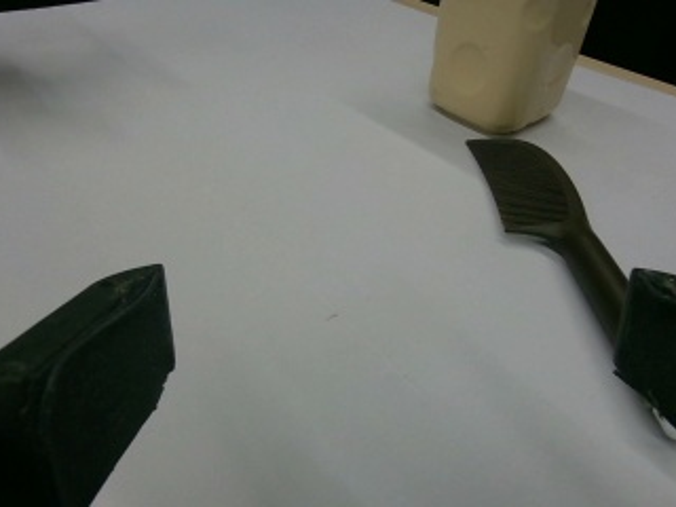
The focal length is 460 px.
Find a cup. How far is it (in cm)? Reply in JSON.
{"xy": [508, 55], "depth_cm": 28.4}
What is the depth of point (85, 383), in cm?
6.1
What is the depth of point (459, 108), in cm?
32.9
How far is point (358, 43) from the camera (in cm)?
45.6
